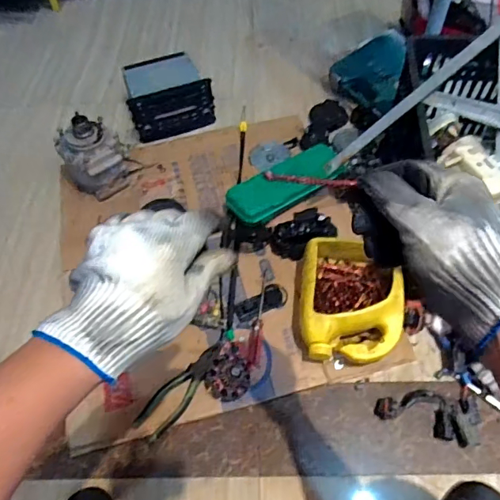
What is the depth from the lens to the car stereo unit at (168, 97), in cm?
119.4
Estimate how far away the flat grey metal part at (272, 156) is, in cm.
110.7
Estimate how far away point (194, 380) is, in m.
0.78
